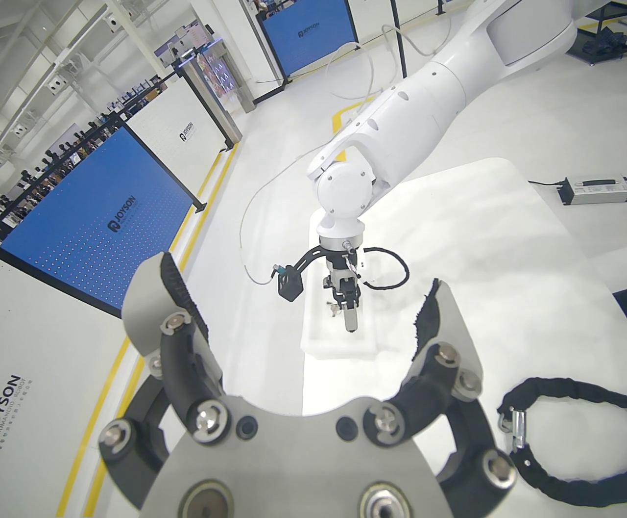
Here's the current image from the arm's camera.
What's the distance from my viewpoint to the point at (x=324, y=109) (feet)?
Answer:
9.8
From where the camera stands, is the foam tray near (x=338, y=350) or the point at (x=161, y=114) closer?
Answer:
foam tray near (x=338, y=350)
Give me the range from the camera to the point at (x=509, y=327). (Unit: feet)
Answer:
1.3
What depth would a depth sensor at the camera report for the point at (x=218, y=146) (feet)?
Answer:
11.2
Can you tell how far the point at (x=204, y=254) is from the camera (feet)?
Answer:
7.2
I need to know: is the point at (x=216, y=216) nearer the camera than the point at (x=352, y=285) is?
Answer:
No
